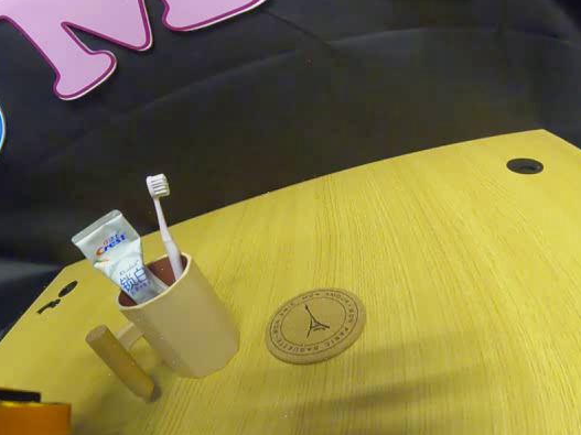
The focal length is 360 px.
Quick one: pixel (99, 132) or pixel (332, 362), which is farther out from the camera? Tell me briefly. Answer: pixel (99, 132)
How far off is pixel (33, 269) from whoever took this picture? Tell me briefly. Answer: 666 millimeters, roughly.
So how much further back is pixel (351, 129) than pixel (97, 365), then? Answer in a sentence. Answer: It's 204 millimeters deeper.
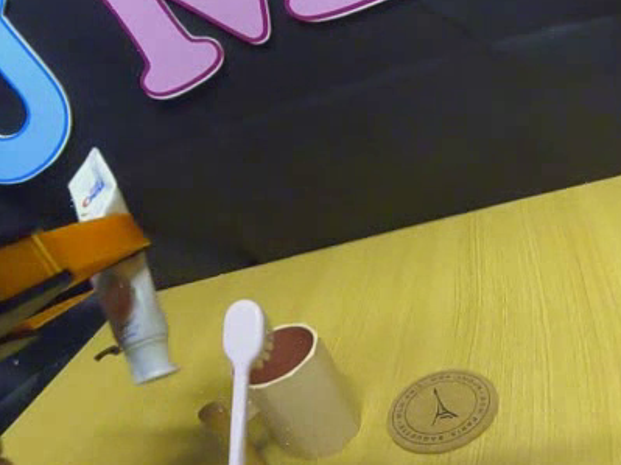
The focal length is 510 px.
Quick one: pixel (129, 115) or pixel (522, 344), which is farther out from the camera? Tell me briefly. Answer: pixel (129, 115)
How far off is pixel (168, 406) from whoever took this picture? Tell me briefly. Answer: 534 millimeters, roughly.
So how much further back is pixel (259, 249) than pixel (72, 28), then? Answer in a sentence. Answer: It's 190 millimeters deeper.
